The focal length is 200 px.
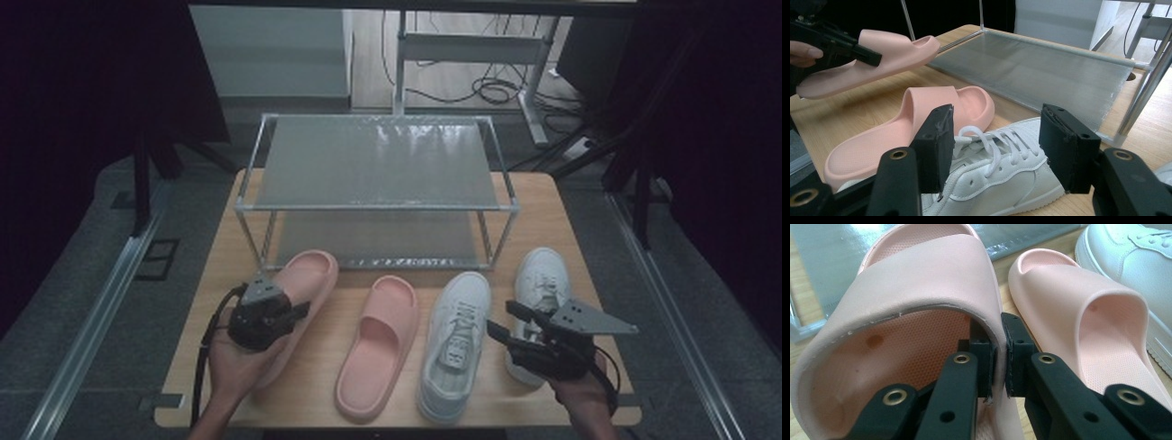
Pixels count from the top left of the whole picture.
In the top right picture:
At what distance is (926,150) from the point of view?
0.07m

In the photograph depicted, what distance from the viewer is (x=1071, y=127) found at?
3.04 inches

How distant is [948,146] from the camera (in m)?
0.09

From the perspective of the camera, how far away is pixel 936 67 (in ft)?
1.61

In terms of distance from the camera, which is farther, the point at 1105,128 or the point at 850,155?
the point at 1105,128

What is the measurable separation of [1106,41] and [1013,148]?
88.39 inches

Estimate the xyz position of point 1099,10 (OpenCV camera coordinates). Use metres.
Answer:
(0.873, -0.713, 1.425)

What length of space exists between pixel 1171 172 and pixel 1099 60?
333 millimetres

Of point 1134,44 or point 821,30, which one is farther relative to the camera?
point 1134,44

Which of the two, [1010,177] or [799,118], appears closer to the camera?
[1010,177]

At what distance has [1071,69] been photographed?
436mm

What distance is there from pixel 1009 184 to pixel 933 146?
0.12 m

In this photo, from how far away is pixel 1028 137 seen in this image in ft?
0.69

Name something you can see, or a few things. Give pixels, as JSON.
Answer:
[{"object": "white lace-up sneaker", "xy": [1002, 179]}]

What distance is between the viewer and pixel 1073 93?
37.3 cm

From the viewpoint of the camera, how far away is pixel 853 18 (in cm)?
98.2

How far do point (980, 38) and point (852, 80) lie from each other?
396 millimetres

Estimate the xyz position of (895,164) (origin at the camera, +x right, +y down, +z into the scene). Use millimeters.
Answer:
(-28, 19, 64)
